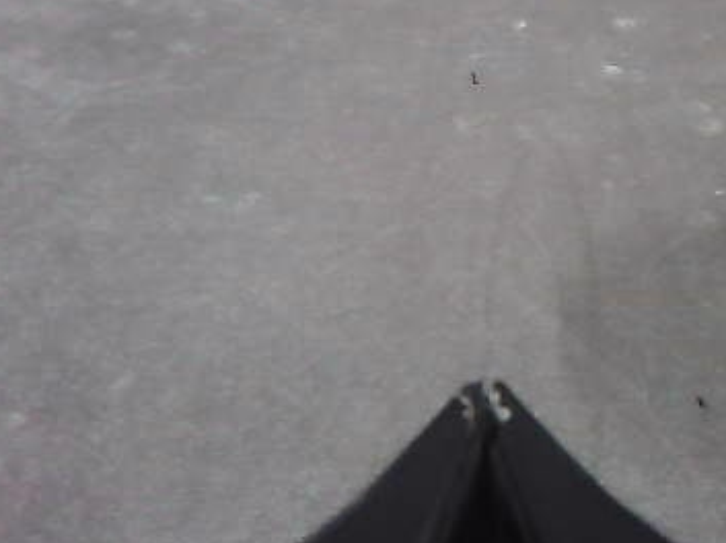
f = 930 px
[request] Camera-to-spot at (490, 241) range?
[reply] In this image, the depth of the spot at (490, 241) is roughly 37.2 centimeters.
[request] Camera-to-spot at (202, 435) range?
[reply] In this image, the depth of the spot at (202, 435) is roughly 29.9 centimeters.
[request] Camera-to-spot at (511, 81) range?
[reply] In this image, the depth of the spot at (511, 81) is roughly 49.3 centimeters.
